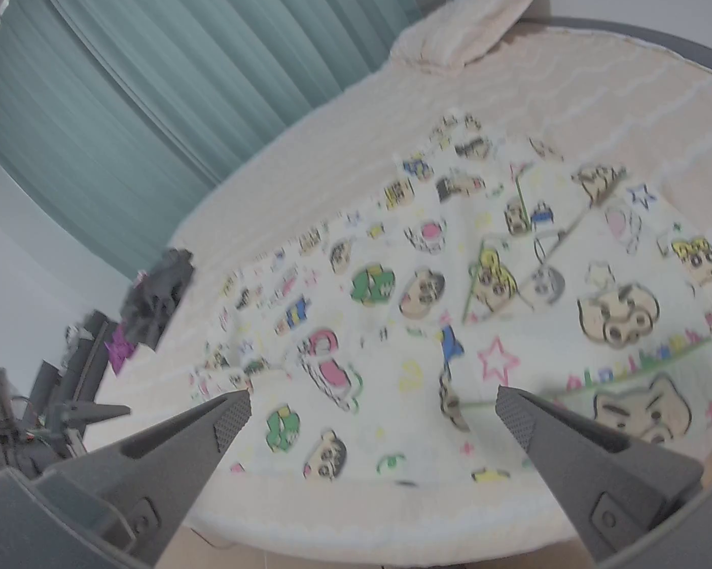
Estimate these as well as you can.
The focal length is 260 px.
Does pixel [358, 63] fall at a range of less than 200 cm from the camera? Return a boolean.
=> true
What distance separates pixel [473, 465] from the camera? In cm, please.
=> I'd estimate 13.3 cm.
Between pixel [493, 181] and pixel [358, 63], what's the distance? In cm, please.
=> Estimated: 147.2 cm.
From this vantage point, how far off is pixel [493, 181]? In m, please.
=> 0.248 m, roughly.
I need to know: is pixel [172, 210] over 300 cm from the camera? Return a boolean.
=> false
